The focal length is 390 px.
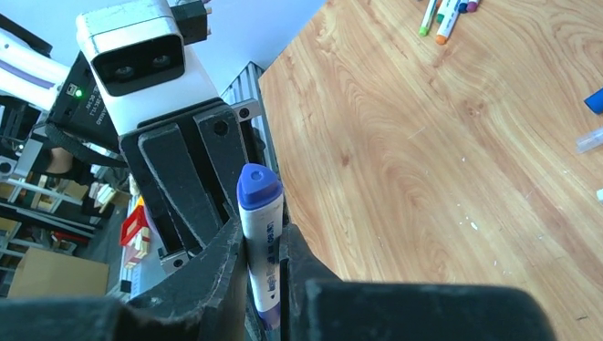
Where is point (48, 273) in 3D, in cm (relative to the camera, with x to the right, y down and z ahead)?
(-212.4, 86.2, 313.6)

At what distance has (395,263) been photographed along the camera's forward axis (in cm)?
40.7

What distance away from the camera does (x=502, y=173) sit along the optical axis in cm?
36.2

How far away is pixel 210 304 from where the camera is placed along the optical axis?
0.227 feet

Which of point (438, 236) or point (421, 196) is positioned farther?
point (421, 196)

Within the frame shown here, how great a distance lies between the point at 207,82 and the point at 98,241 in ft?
14.581

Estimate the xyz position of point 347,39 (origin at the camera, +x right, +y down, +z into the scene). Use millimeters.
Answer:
(71, -206, 624)

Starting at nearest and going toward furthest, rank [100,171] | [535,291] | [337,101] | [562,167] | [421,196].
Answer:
[535,291] < [562,167] < [421,196] < [337,101] < [100,171]

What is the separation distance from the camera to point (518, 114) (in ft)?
1.223

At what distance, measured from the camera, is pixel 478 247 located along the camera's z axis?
0.352m

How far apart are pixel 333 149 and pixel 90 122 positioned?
34.8cm

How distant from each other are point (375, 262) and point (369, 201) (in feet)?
0.246

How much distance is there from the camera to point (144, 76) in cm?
19.7

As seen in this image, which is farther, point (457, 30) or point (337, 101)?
point (337, 101)

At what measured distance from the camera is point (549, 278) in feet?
0.997

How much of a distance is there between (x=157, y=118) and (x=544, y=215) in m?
0.304

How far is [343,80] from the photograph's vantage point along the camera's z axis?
0.591 metres

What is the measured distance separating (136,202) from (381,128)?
803 millimetres

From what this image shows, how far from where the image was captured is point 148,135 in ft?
0.619

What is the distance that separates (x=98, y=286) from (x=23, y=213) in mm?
1493

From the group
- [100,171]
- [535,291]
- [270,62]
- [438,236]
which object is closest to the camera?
[535,291]

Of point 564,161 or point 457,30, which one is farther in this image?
point 457,30

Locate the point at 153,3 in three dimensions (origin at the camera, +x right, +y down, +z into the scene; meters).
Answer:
(-0.067, -0.076, 0.175)
